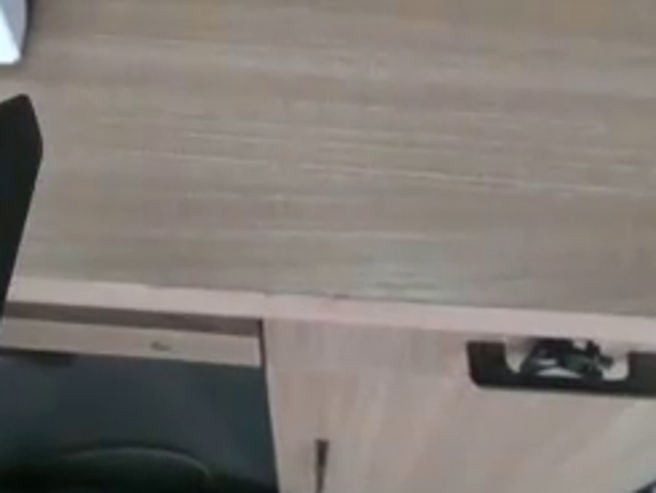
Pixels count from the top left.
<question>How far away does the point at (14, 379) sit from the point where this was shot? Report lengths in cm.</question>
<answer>roughly 108.4 cm</answer>
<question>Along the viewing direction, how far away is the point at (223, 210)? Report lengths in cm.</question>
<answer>roughly 40.5 cm</answer>
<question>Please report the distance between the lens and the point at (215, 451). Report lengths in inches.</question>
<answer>roughly 42.0 in</answer>
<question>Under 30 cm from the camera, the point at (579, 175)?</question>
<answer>no</answer>
